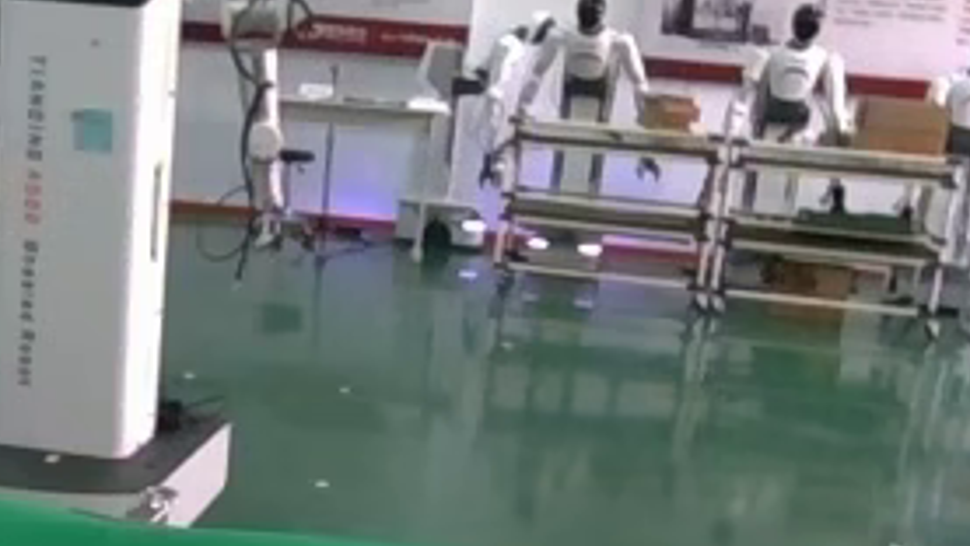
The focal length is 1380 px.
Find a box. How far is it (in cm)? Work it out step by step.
Pixel: (894, 124)
Endpoints: (861, 122), (948, 130)
Span in pixels = √((948 - 861)² + (130 - 122)²) = 87 px
Actual span ≈ 35.0 cm
Depth = focal length · actual span / span in pixels = 1380 · 35.0 / 87 = 555.2 cm
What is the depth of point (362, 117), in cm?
636.0
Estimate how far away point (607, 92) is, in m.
6.133
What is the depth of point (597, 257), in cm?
622.6
